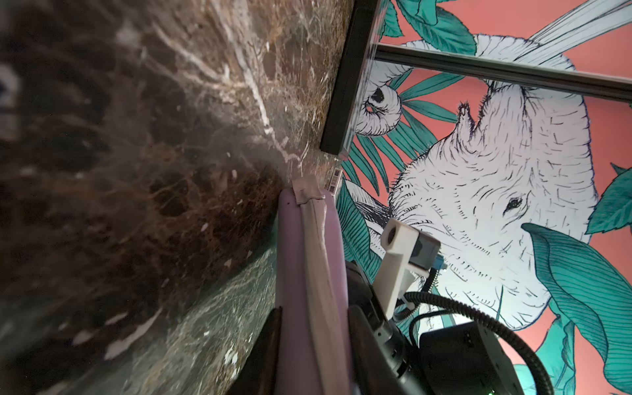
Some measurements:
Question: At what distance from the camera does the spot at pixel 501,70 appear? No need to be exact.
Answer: 61 cm

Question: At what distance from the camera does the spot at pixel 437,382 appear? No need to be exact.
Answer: 20 cm

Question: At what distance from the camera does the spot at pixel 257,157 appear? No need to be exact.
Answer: 14 cm

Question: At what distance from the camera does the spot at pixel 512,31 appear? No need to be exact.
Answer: 51 cm

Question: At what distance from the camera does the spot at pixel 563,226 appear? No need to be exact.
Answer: 58 cm

